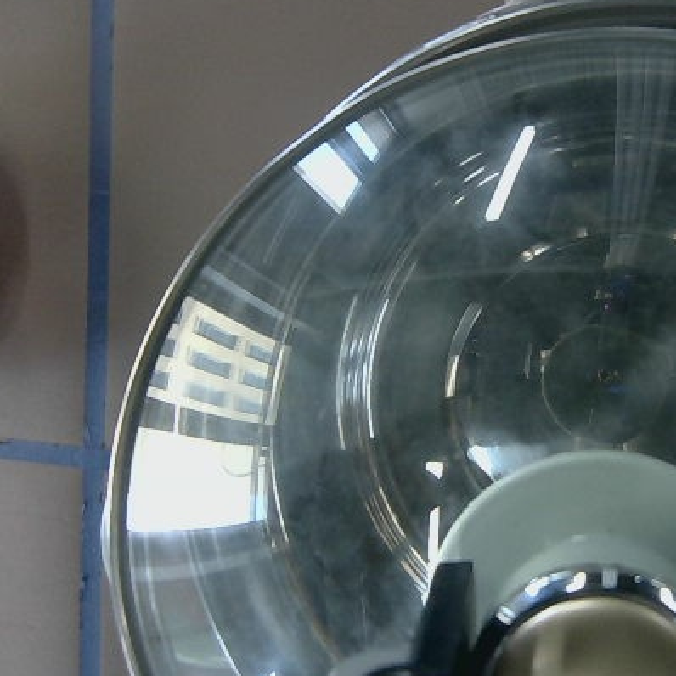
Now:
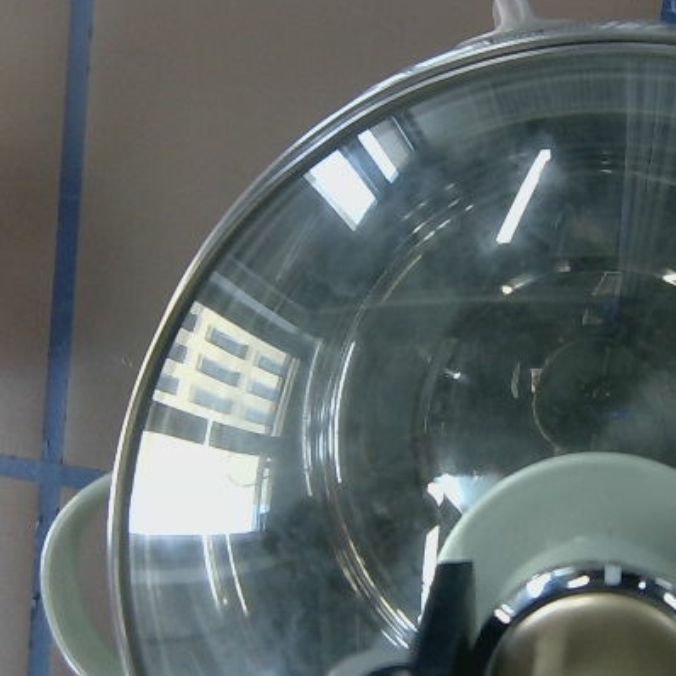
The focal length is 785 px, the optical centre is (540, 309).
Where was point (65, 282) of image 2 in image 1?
[98, 274]
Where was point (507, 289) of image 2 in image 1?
[526, 256]
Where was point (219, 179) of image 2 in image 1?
[242, 167]
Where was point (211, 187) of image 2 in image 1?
[235, 176]
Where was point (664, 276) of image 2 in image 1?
[674, 235]
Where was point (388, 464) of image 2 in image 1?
[420, 428]
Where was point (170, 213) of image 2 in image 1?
[197, 202]
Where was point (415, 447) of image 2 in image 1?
[445, 411]
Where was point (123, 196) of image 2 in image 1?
[150, 188]
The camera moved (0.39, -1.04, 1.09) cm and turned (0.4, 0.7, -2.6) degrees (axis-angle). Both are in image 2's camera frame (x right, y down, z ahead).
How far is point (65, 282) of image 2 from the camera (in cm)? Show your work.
In image 1: (98, 274)
Lens distortion: small
Corrected for the turn = (98, 274) rotated by (-0.4, -0.7, 2.6) degrees = (87, 259)
Disparity in y = 259 − 282 = -23 px
Pixels from centre = 259 − 309 = -50 px
Depth = (focal length × move down − pixels from centre × move ahead) ÷ disparity = (785 × (-1.04) − (-50) × 1.09) ÷ (-23) = (-816.4 − (-54.5)) ÷ (-23) = -761.9 ÷ (-23) = 33.1 cm
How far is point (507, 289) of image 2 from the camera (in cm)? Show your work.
In image 1: (526, 256)
Lens distortion: small
Corrected for the turn = (526, 256) rotated by (-0.4, -0.7, 2.6) degrees = (519, 261)
Disparity in y = 261 − 289 = -28 px
Pixels from centre = 261 − 309 = -48 px
Depth = (focal length × move down − pixels from centre × move ahead) ÷ disparity = (785 × (-1.04) − (-48) × 1.09) ÷ (-28) = (-816.4 − (-52.32)) ÷ (-28) = -764.08 ÷ (-28) = 27.3 cm
